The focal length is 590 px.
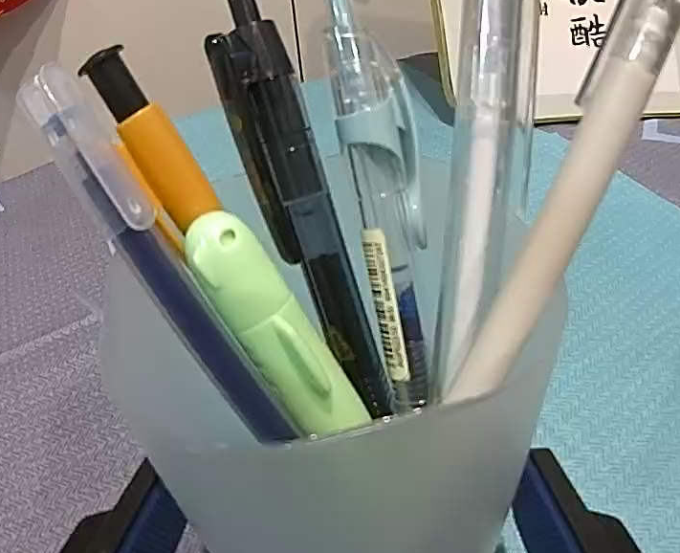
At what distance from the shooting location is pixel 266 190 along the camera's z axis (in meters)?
0.107

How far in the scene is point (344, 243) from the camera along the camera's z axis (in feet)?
0.347

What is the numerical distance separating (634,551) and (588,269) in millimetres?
172

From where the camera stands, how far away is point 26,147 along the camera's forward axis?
1.765ft

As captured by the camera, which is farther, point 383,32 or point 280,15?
point 383,32

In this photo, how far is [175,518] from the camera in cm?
10.2

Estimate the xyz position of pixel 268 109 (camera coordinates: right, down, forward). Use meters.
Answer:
(-0.013, -0.030, 0.103)

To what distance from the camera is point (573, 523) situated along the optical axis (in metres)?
0.084

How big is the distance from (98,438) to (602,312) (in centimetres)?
19.1

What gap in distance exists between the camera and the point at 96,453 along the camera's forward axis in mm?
176

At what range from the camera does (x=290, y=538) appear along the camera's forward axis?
3.15 inches

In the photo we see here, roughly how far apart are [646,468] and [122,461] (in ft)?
0.542

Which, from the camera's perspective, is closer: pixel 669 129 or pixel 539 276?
pixel 539 276

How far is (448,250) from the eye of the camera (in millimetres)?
95

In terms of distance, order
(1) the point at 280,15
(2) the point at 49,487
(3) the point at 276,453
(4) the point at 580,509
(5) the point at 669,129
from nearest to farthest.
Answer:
(3) the point at 276,453 < (4) the point at 580,509 < (2) the point at 49,487 < (5) the point at 669,129 < (1) the point at 280,15

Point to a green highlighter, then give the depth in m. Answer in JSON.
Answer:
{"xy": [259, 317], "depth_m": 0.101}

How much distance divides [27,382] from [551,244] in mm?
204

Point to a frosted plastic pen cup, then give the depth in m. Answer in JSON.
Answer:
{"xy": [336, 498], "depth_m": 0.074}

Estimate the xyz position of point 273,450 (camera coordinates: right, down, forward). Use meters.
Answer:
(-0.008, 0.021, 0.067)
